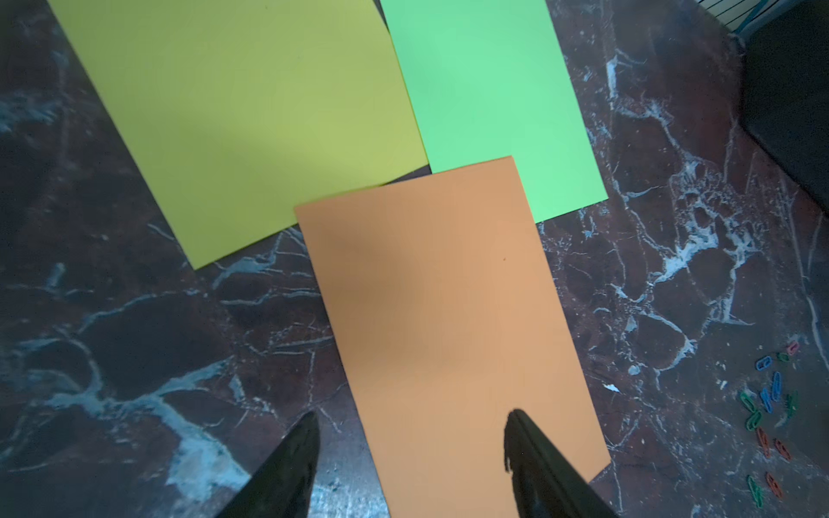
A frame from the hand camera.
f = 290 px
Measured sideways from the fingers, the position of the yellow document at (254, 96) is 3.2 inches to the left.
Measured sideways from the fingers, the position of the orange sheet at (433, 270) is 0.5 inches to the right.
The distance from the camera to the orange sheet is 6.8 inches.
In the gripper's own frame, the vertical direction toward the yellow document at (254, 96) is up.
